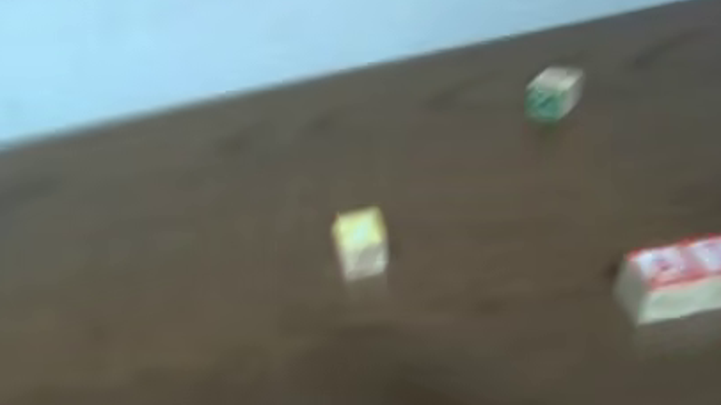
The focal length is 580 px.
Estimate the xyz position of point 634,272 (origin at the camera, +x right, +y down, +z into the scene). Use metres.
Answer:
(0.153, 0.040, 0.344)

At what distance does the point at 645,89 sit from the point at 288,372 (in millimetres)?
398

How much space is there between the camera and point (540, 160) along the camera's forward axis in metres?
0.472

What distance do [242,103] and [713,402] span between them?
1.541 feet

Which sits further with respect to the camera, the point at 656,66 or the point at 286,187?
the point at 656,66

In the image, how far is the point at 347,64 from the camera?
2.127 feet

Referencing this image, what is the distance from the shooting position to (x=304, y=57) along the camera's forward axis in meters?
0.633

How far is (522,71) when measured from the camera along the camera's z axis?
1.918ft

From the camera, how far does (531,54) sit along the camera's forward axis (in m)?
0.611

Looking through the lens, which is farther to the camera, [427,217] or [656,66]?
[656,66]

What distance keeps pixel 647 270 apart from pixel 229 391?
245mm

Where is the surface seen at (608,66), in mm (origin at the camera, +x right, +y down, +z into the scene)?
(226, -125, 574)

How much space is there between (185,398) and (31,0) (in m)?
0.441

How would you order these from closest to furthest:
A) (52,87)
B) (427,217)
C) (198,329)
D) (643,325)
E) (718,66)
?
(643,325) < (198,329) < (427,217) < (718,66) < (52,87)

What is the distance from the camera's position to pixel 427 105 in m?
0.555

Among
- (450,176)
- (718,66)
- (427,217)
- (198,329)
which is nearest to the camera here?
(198,329)

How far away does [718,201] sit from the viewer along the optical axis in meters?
0.418

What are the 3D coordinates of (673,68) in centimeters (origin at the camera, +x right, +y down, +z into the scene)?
(27.5, -11.8, 55.7)

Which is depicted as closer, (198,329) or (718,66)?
(198,329)

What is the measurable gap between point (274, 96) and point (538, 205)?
29.9 centimetres

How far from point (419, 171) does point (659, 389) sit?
0.761ft

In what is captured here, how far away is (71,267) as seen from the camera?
1.413 ft

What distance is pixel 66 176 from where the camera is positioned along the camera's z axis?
0.535 m
